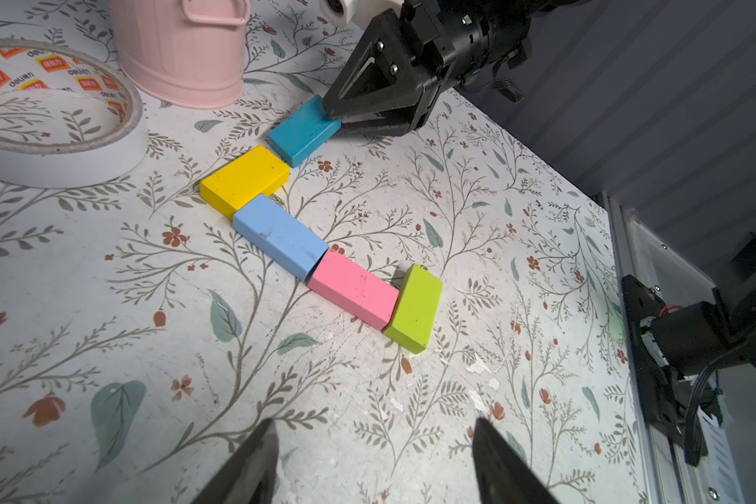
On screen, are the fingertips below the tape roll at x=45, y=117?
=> Yes.
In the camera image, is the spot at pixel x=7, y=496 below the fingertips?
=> Yes.
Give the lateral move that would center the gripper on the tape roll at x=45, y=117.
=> My estimate is 21.0 cm to the left.
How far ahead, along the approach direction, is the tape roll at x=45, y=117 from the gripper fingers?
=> Approx. 14.7 cm.
